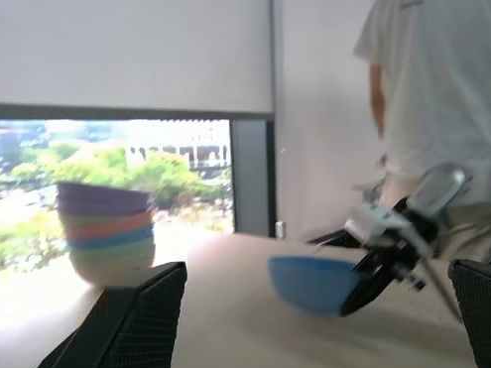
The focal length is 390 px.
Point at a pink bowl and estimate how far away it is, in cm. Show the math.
Pixel: (129, 223)
Edge pixels: (67, 237), (151, 218)
Size in pixels = sqrt((151 - 67)^2 + (237 - 218)^2) = 86 px
Real size: about 12.7 cm
Distance = focal length * real size / size in pixels = 390 * 12.7 / 86 = 57.6 cm
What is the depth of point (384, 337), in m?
0.414
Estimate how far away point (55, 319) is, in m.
0.490
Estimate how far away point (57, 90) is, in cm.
79.2
